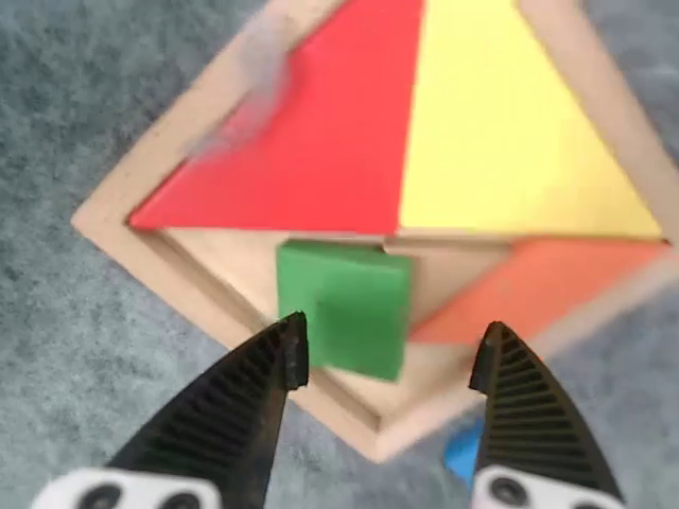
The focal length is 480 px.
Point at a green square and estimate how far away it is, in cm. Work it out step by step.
Pixel: (342, 305)
Edges: (278, 303), (409, 316)
Size in the image = sqrt((409 - 278)**2 + (316 - 303)**2) = 132 px
Real size ~ 3.6 cm
Depth = focal length * real size / size in the image = 480 * 3.6 / 132 = 13.1 cm
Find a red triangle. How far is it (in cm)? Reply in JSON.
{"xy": [308, 138], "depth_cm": 11.2}
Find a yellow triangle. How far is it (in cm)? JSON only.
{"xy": [509, 138], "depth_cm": 11.3}
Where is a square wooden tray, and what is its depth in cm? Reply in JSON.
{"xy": [111, 228], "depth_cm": 12.4}
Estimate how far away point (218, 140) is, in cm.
11.3
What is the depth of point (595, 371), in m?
0.15
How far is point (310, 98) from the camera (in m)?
0.11
